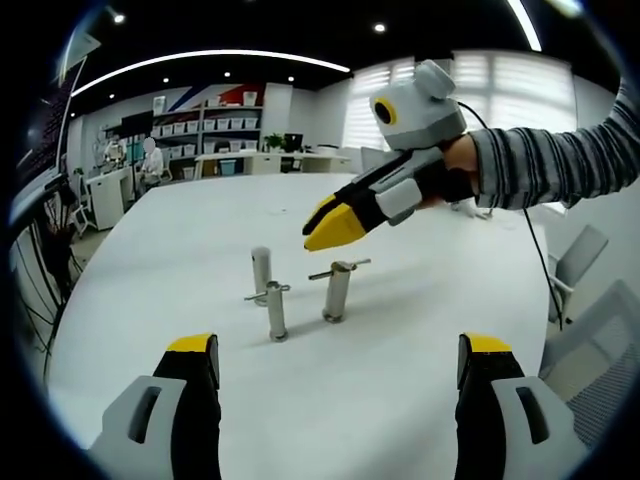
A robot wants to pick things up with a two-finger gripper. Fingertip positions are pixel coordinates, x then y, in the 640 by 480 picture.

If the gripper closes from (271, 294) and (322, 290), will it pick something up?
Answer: No

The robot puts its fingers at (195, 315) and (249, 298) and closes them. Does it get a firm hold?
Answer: No

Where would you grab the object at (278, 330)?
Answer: [[242, 331], [294, 298]]

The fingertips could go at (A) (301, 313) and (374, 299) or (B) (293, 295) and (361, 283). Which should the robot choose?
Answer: B

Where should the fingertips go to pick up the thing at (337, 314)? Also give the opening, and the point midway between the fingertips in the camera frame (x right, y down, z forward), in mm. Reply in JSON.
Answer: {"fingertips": [[302, 304], [354, 279]], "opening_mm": 70, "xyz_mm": [-2, 46, 207]}

